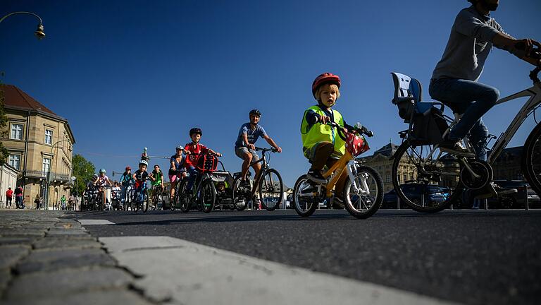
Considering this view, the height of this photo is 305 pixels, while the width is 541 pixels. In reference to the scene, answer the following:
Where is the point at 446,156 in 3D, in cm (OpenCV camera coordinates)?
(223, 5, 462)

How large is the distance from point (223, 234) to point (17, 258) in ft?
5.06

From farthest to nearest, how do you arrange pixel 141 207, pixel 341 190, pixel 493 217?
1. pixel 141 207
2. pixel 341 190
3. pixel 493 217

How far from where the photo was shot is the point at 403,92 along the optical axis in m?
5.36

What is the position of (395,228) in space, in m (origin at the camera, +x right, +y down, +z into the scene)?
(1.01, 0.61, 2.96)

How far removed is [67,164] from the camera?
71.4 metres

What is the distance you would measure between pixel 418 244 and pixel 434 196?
10.1 ft

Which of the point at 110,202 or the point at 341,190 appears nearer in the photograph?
the point at 341,190

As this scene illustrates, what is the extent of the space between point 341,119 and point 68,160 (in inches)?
3186

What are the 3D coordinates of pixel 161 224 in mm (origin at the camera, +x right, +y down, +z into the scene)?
(-1335, 877, 4484)

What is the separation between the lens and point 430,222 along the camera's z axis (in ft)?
11.2

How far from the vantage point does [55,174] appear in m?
60.7

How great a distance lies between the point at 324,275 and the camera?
50.6 inches

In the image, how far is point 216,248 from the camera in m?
2.13

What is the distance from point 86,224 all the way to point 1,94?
20178mm

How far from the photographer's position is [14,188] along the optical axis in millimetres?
38188

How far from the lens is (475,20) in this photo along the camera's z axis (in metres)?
4.26

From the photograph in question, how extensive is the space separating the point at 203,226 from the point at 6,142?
2421 inches

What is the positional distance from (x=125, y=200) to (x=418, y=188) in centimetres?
1188

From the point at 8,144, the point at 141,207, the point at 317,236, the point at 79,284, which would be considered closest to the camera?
the point at 79,284

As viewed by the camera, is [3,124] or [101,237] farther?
[3,124]

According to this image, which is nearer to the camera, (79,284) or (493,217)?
(79,284)

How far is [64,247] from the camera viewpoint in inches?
85.2
